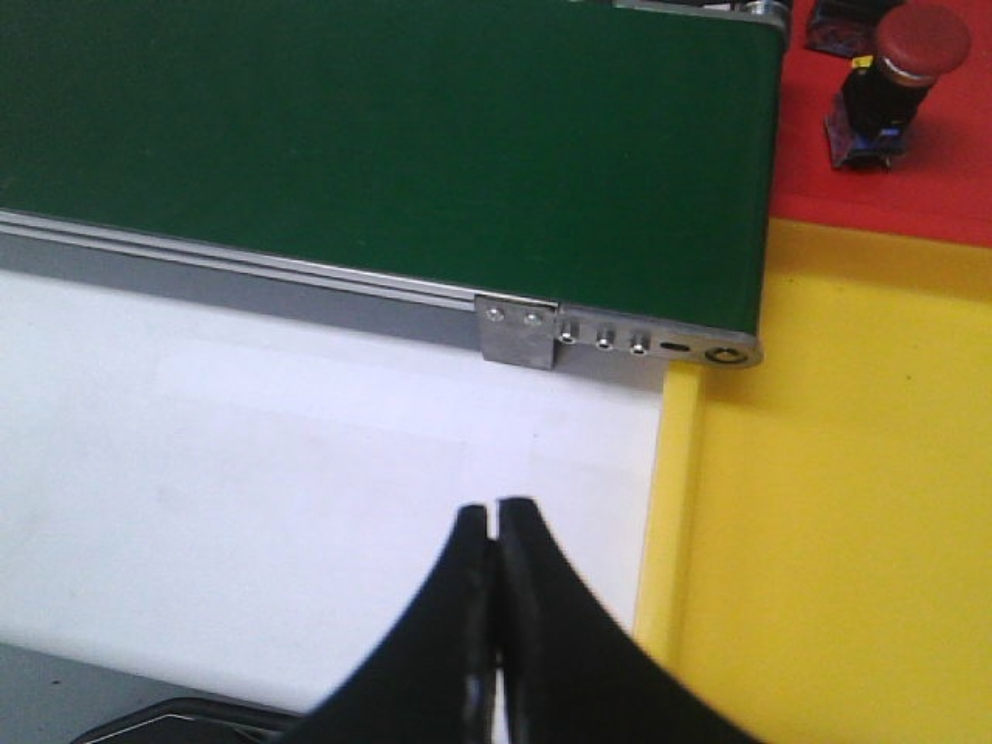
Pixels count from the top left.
Q: To centre the red pushbutton located at (924, 39) by trimming the frame, which side should I trim, left or right?
A: left
Q: In a 180-degree rotated copy of this photo, is the gripper to the left of the red pushbutton located at (924, 39)?
A: no
